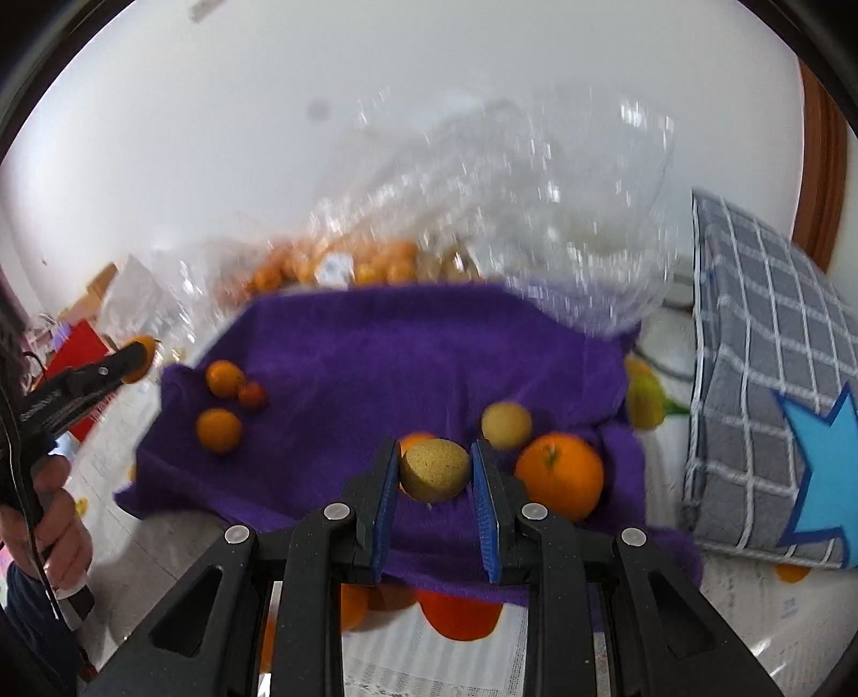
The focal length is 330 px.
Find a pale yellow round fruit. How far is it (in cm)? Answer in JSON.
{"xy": [508, 424], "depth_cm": 16.3}
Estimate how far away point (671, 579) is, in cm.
4.8
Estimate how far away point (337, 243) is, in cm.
36.8
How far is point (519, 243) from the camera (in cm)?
24.8
